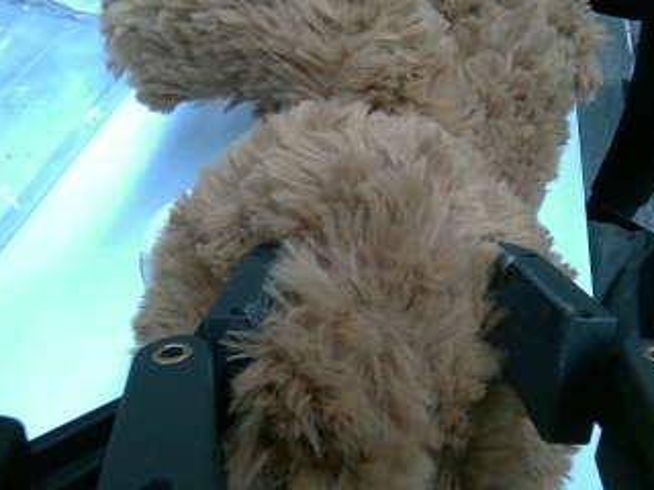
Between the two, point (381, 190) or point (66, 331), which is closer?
point (381, 190)

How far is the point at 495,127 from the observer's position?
0.525 ft

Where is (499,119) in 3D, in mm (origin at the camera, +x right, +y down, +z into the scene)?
(64, -46, 160)

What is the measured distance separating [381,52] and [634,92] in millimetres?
361

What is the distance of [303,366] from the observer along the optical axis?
7.2cm

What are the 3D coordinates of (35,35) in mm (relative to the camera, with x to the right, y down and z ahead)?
(-188, -136, 296)

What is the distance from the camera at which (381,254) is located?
0.276 feet

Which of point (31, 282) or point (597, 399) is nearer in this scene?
point (597, 399)

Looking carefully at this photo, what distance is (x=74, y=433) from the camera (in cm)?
6.5

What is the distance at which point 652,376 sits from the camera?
5.9 centimetres

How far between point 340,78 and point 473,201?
81mm

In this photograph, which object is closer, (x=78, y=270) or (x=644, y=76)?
(x=78, y=270)

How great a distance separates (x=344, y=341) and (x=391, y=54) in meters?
0.12

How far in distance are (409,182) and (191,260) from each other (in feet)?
0.18

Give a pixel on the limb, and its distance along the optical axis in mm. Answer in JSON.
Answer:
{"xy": [377, 337], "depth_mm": 77}

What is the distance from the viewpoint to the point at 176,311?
0.346ft

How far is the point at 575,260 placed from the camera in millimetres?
225

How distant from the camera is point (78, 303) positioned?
0.676ft
